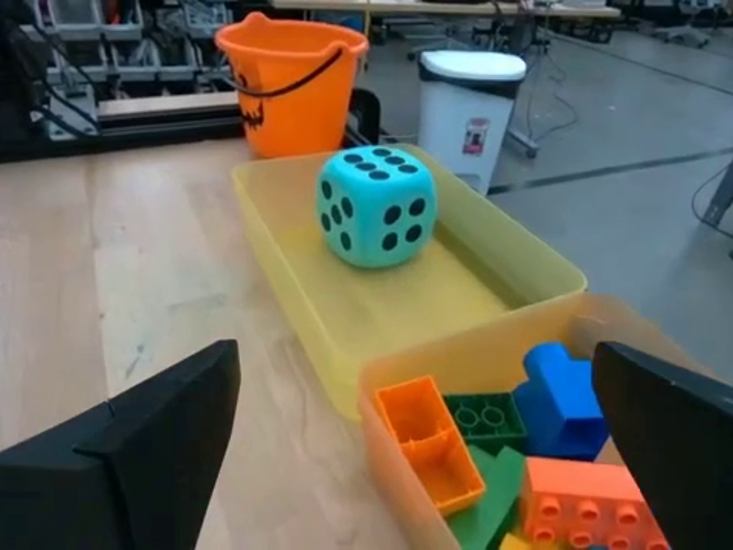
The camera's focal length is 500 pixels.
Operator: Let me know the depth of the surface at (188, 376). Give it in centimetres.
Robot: 8.6 cm
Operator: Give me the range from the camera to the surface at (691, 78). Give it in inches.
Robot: 177.4 in
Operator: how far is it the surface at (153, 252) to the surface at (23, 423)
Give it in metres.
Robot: 0.179 m
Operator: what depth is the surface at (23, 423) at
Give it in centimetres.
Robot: 29.1 cm
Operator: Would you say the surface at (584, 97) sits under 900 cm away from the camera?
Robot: yes
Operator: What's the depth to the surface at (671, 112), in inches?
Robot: 144.8 in
